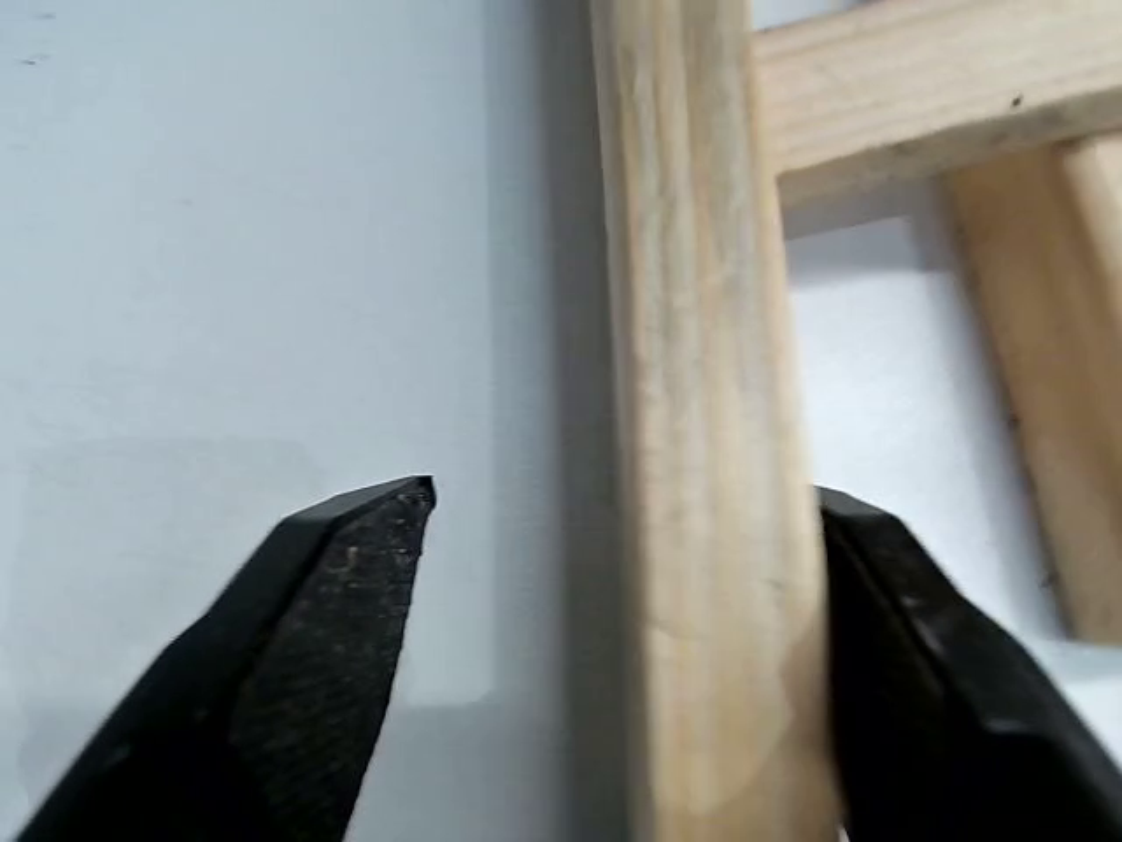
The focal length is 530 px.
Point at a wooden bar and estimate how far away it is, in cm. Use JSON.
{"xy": [730, 741], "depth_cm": 6.5}
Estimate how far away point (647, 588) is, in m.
0.070
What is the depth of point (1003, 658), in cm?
5.6
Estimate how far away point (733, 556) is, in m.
0.068
